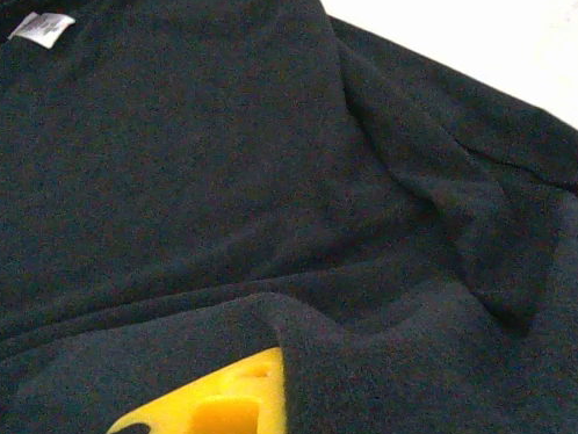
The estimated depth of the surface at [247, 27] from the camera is 31.6 centimetres.
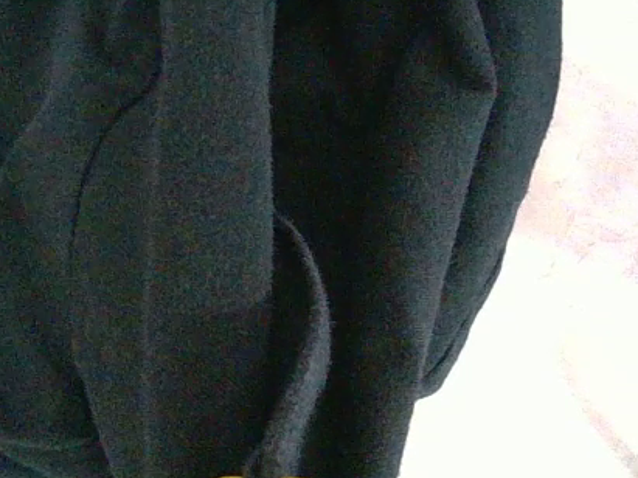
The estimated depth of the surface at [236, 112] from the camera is 9.7 centimetres.
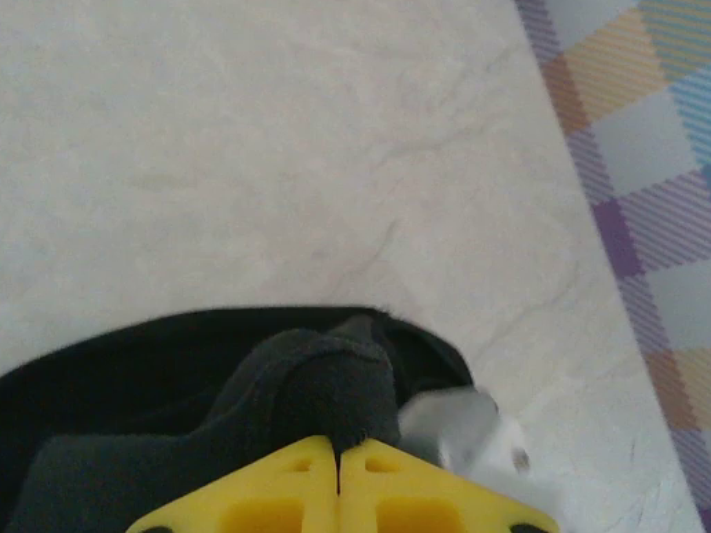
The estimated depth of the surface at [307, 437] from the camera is 8.7 centimetres.
